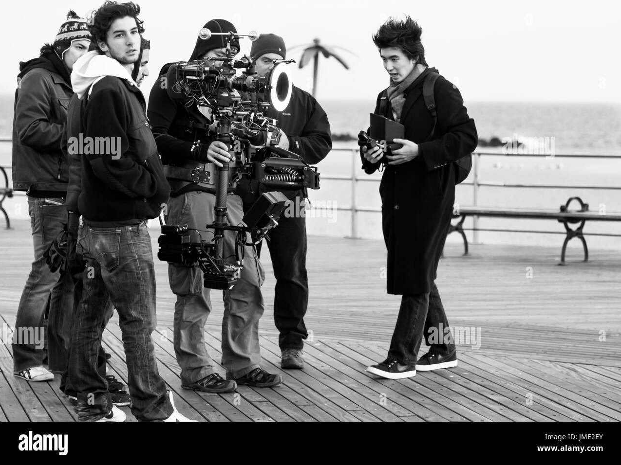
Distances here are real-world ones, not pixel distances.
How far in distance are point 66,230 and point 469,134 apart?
1.97 meters

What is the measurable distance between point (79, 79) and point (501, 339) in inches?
122

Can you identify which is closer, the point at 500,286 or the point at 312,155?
the point at 312,155

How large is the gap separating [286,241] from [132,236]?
138cm

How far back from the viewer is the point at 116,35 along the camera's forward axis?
3487 mm

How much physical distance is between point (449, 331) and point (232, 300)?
122 centimetres

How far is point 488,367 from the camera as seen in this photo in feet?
15.4

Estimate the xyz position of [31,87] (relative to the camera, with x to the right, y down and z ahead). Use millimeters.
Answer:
(-1347, -701, 4289)

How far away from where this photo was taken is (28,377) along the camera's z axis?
171 inches

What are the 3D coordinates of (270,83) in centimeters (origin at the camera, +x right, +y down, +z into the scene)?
(-18, -65, 387)

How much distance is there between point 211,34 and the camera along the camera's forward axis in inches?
157

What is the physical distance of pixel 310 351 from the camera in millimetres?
5016

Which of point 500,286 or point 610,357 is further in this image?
point 500,286

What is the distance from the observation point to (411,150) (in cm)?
437

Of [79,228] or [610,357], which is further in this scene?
[610,357]

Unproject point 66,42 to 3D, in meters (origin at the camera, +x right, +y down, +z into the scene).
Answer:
(-1.21, -0.94, 4.38)

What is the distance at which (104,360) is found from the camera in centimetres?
403

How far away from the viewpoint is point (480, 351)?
5.06 meters

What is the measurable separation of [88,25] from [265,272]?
15.6ft

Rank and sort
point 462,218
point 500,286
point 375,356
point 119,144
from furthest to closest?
1. point 462,218
2. point 500,286
3. point 375,356
4. point 119,144

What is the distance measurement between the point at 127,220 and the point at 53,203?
1.02m

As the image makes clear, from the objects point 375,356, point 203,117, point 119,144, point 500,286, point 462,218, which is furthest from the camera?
point 462,218

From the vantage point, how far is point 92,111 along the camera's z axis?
337cm
